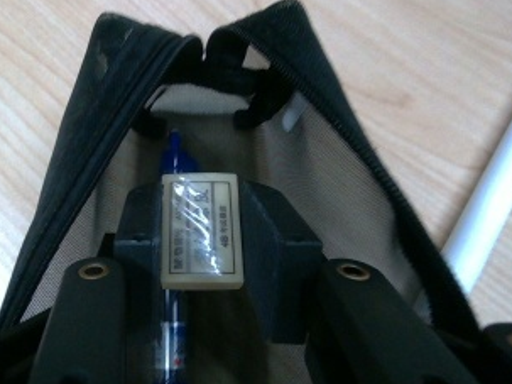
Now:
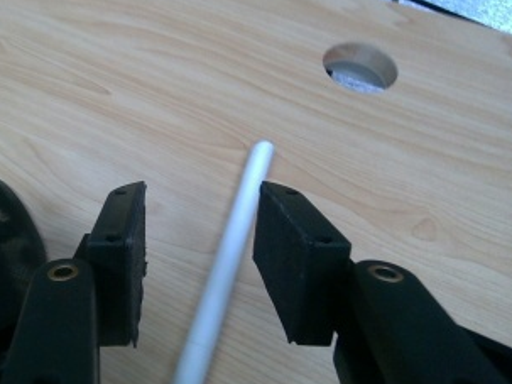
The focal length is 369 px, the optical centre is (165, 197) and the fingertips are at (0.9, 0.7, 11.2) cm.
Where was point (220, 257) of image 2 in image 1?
[488, 182]
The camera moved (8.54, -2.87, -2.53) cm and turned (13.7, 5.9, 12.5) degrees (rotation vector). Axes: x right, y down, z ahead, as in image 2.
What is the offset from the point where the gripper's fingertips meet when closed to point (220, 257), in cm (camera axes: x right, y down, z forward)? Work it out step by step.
In image 1: (488, 182)
Lens distortion: small
Without the rotation = (488, 182) rotated by (-13.7, -5.9, -12.5) degrees = (425, 207)
Shift in x = 425 - 220 = 205 px
Pixels from centre = 425 - 165 = 260 px
Depth = (focal length · move right - pixels from centre · move ahead) / shift = (369 · 8.54 - 260 · (-2.53)) / 205 = (3151.26 - (-657.8)) / 205 = 3809.06 / 205 = 18.6 cm
Right of the camera = (x - centre x) · depth / focal length = (220 - 165) · 18.6 / 369 = 2.8 cm
Down from the camera = (y - centre y) · depth / focal length = (257 - 197) · 18.6 / 369 = 3.0 cm
Offset = (right, down, depth) - fingertips = (2.8, 3.0, 18.6) - (0.9, 0.7, 11.2) = (1.9, 2.3, 7.4) cm
Between the fingers? no
